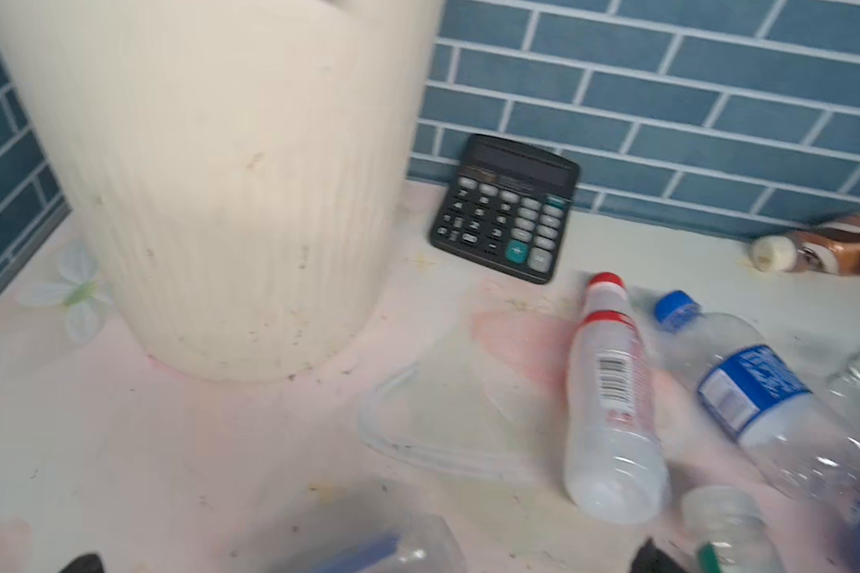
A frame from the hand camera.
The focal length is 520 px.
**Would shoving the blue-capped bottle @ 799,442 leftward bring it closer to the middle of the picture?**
yes

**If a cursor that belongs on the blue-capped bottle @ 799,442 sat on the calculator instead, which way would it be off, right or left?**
left

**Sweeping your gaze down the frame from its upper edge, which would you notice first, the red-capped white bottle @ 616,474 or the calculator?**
the calculator

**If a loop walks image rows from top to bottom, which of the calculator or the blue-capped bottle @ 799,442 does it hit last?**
the blue-capped bottle

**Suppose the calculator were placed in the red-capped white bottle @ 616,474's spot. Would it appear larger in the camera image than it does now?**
yes

